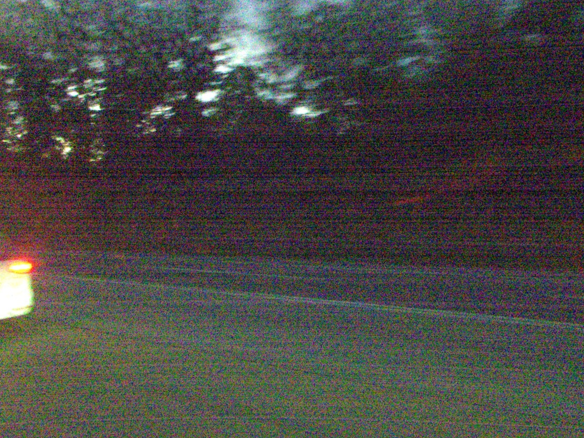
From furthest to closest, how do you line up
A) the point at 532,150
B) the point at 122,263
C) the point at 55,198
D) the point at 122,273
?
the point at 55,198
the point at 532,150
the point at 122,263
the point at 122,273

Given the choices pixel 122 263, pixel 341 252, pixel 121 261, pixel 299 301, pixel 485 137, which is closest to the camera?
pixel 299 301

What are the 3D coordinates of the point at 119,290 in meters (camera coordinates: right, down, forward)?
(-3.88, 1.55, 9.64)

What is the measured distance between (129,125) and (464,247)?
97.1 feet

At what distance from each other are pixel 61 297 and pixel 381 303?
5844 mm

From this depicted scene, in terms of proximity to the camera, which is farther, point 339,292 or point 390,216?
point 390,216

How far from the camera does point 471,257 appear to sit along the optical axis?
17962mm

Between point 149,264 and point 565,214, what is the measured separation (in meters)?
17.5

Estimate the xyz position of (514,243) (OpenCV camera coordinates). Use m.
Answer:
(7.96, 0.86, 17.23)

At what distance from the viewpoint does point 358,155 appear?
31.9m

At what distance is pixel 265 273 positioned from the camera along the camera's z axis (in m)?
13.7

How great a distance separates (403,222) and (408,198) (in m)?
1.85

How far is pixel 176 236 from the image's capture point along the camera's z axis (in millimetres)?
24201

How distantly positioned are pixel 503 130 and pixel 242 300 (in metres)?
25.5

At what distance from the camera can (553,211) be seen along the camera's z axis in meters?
20.9

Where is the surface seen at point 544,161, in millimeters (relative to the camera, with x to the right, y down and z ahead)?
(11347, -2505, 21744)

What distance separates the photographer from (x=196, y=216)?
2884 cm

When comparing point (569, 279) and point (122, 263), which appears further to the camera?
point (122, 263)

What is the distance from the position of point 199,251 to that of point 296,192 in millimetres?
7300

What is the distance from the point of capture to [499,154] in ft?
74.6

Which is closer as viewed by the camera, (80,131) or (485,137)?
(485,137)

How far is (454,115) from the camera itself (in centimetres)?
2934

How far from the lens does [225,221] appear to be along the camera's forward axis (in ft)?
90.0
